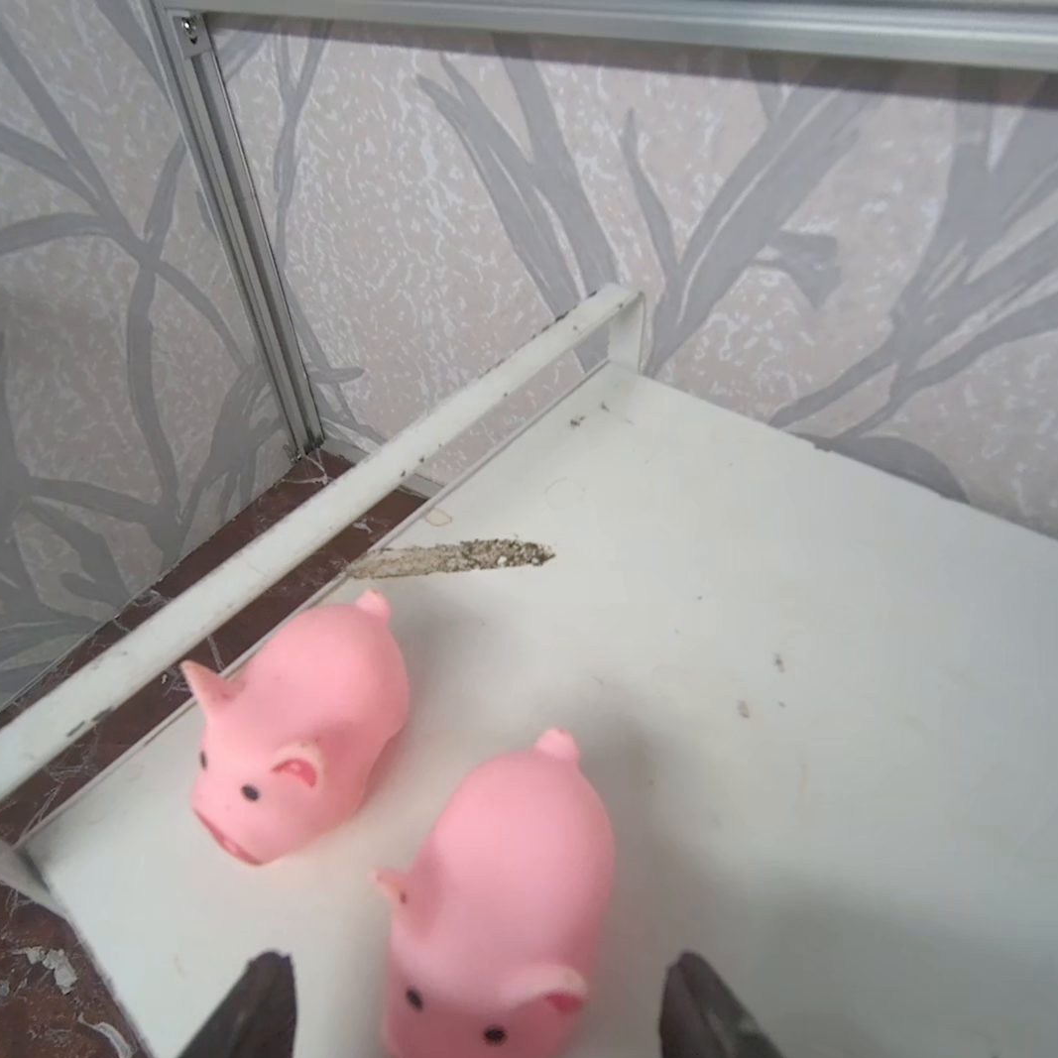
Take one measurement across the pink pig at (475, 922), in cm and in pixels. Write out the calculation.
Physical size ≈ 3.0 cm
Opposite edges: (391, 926), (603, 916)
Size in the image = √((603 - 391)² + (926 - 916)²) = 212 px
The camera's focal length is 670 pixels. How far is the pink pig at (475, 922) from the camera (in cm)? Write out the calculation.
Depth = focal length · physical size / size in the image = 670 · 3.0 / 212 = 9.5 cm
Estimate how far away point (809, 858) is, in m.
0.118
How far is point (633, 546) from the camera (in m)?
0.167
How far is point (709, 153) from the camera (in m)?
0.384
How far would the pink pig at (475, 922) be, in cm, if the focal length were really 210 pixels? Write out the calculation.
Depth = focal length · physical size / size in the image = 210 · 3.0 / 212 = 3.0 cm
